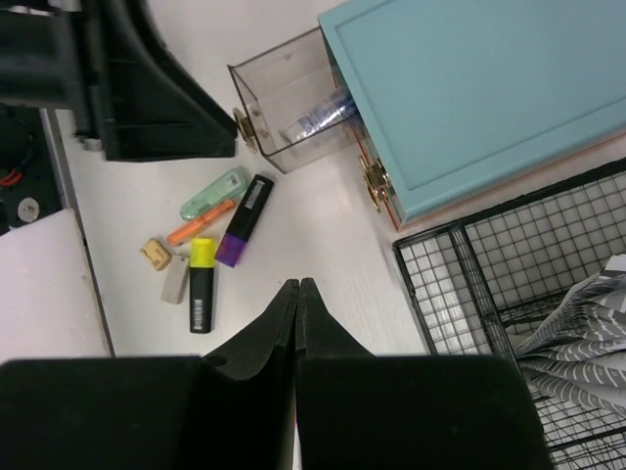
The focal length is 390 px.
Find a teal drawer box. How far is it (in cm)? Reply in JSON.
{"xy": [474, 92], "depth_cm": 26.0}
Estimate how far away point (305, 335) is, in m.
0.091
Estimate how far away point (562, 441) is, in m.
0.361
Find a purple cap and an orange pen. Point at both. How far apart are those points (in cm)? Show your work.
Purple cap: pixel (231, 247), depth ≈ 41.7 cm
Orange pen: pixel (181, 235), depth ≈ 42.1 cm
Gap in the image plane ≈ 5.7 cm
Depth gap = 42.1 - 41.7 = 0.4 cm
Distance = √(gap in the image plane² + depth gap²) = √(5.7² + 0.4²) = 5.7 cm
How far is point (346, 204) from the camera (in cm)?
41.5
